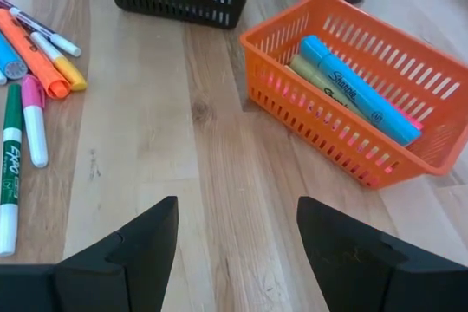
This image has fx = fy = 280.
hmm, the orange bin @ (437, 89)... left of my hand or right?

Pretty sure it's right.

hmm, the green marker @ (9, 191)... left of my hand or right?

Pretty sure it's left.

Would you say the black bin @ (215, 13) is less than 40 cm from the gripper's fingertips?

yes

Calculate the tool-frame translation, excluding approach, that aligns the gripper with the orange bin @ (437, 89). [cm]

The sideways and vertical offset from the gripper's axis to the orange bin @ (437, 89) is 16.6 cm to the right and 2.9 cm up.

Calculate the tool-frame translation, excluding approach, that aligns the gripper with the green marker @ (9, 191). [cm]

Shift 13.7 cm to the left and 2.5 cm down.

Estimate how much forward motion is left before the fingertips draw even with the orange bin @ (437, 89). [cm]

12.8 cm along the approach axis.

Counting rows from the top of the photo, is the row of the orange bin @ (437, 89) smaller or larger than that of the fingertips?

The row number is smaller for the orange bin @ (437, 89).

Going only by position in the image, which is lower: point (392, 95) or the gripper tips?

The gripper tips are lower in the image.

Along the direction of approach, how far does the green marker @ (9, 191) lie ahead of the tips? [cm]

Something like 5.9 cm.

